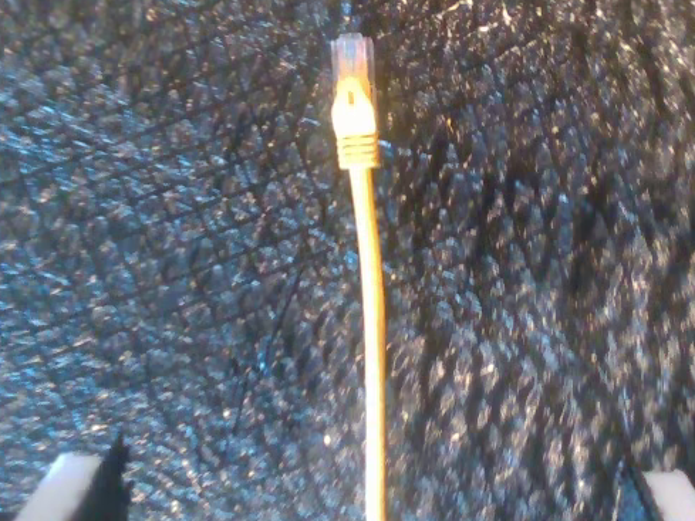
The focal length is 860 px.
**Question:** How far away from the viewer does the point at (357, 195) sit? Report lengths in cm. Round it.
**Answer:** 25cm

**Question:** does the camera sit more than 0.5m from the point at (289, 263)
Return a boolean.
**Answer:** false

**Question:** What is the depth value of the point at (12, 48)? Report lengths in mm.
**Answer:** 251mm

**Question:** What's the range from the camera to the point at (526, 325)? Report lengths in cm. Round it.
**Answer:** 27cm

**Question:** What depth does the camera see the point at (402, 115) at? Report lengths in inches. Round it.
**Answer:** 10in

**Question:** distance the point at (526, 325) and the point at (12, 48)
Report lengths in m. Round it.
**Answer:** 0.17m

